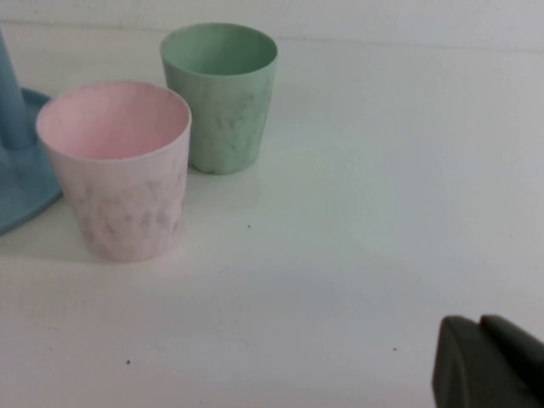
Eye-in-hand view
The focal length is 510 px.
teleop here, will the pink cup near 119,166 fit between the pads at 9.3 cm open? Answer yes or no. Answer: Yes
